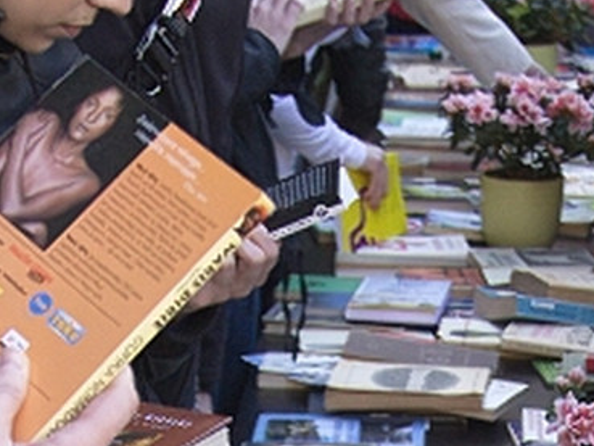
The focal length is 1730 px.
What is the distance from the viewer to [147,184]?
5.10 ft

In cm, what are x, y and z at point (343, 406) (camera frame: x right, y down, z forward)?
(7, 29, 274)

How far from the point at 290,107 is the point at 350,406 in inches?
48.9

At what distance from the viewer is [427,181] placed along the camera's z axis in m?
4.26

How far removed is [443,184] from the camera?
423 centimetres

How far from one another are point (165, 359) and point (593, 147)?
1501 mm

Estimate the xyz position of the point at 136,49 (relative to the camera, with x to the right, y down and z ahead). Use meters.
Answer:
(-0.21, -0.23, 2.30)

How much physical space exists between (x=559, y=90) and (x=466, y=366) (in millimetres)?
881

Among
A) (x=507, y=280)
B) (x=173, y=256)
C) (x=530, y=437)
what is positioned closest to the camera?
(x=173, y=256)

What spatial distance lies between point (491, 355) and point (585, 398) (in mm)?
812

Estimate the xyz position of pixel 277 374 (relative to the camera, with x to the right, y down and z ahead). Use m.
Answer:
(-0.03, 0.25, 2.91)

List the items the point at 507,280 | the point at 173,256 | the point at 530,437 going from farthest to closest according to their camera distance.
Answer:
the point at 507,280
the point at 530,437
the point at 173,256

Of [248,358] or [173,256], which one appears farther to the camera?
[248,358]

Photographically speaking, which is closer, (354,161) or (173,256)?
(173,256)

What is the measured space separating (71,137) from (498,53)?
2973 mm

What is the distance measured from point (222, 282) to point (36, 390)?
0.83 meters

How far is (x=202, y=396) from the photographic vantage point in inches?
128

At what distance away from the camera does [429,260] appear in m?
3.58

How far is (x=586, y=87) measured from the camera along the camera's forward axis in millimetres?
3737

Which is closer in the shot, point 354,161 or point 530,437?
point 530,437

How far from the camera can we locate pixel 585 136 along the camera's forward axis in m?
3.53

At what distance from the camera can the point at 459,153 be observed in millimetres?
4463

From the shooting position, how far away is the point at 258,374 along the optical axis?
294 cm
